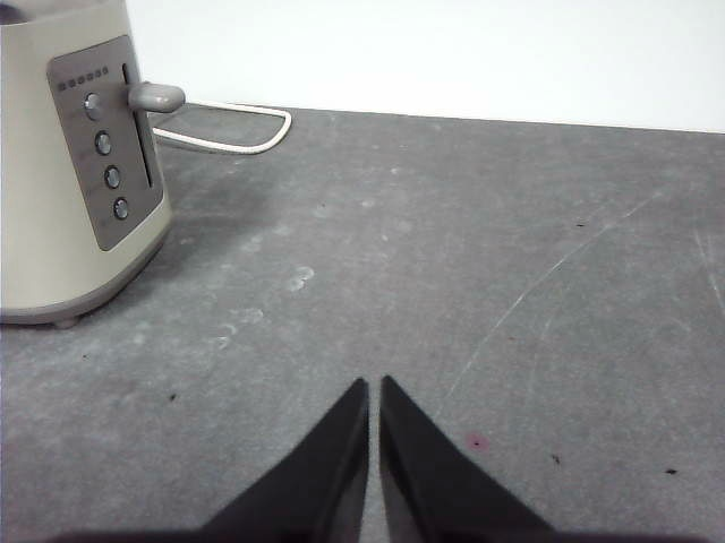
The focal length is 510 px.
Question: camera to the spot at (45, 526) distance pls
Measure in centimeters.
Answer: 21.0 centimetres.

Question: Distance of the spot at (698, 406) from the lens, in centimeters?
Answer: 27.8 centimetres.

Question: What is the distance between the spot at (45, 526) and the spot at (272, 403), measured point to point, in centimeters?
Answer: 10.8 centimetres.

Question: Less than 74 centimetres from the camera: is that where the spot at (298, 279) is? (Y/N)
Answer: Y.

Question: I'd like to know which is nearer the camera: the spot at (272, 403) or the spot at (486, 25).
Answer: The spot at (272, 403).

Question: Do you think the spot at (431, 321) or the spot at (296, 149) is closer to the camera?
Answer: The spot at (431, 321).

